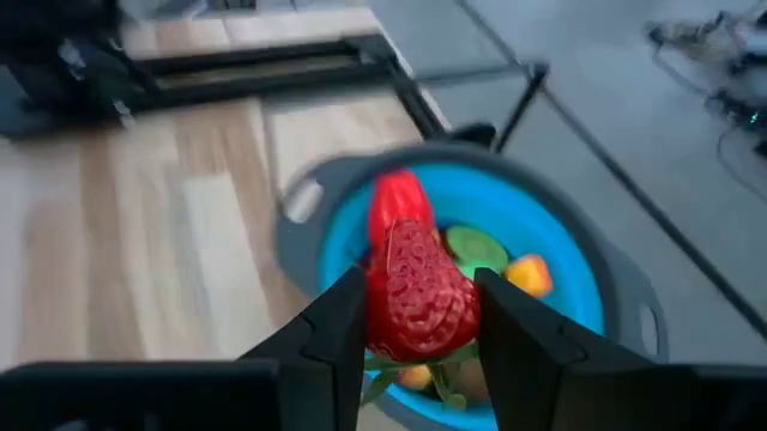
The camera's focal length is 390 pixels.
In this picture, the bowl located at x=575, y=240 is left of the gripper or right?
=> right
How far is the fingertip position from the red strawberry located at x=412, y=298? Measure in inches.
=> 0.9in
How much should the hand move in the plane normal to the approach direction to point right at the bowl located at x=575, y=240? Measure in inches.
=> right by 4.8in / down by 2.1in
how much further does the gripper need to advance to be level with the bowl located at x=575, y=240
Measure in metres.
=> 0.153m
